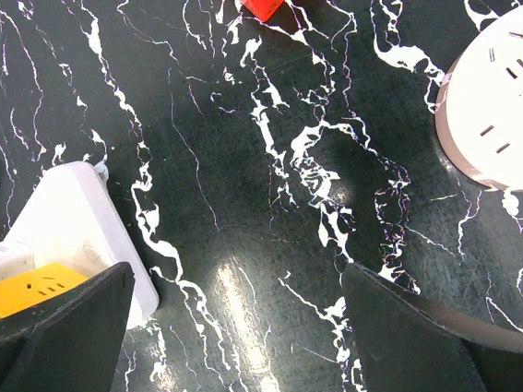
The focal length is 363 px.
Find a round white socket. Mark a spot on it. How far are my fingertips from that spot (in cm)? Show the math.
Where the fingertips would meet: pixel (237, 272), depth ≈ 14.9 cm
Round white socket: pixel (493, 111), depth ≈ 19.5 cm
Forward = object depth − fingertip depth = 19.5 − 14.9 = 4.6 cm
Right of the fingertips ≈ 13.9 cm
Down from the fingertips ≈ -8.2 cm
Total distance = √(forward² + right² + down²) = √(4.6² + 13.9² + (-8.2)²) = 16.8 cm
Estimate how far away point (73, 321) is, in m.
0.096
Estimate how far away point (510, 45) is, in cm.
18.9
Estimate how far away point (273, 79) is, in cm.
25.8
